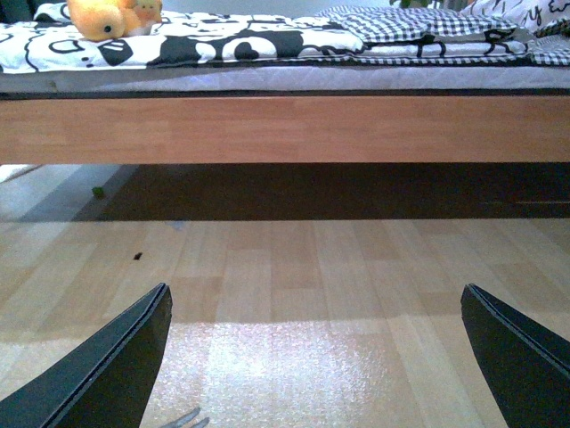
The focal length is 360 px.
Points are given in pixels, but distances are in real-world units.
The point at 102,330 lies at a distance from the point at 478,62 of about 98.7 cm.
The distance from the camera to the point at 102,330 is 8.0 cm.
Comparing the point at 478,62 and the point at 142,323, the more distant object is the point at 478,62.
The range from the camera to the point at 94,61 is 80.5 cm.
